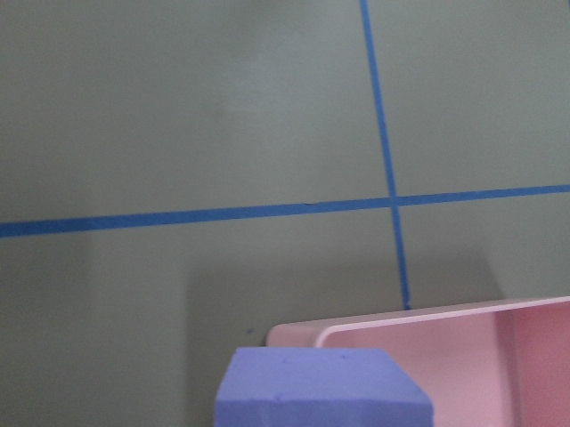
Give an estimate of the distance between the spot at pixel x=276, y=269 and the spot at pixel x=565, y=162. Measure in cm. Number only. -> 44.4
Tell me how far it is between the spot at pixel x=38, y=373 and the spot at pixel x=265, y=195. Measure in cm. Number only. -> 21.6
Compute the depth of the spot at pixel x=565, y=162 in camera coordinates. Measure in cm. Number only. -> 55.3
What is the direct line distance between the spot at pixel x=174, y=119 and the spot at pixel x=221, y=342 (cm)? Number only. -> 18.8
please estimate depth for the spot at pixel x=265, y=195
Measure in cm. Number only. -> 36.9
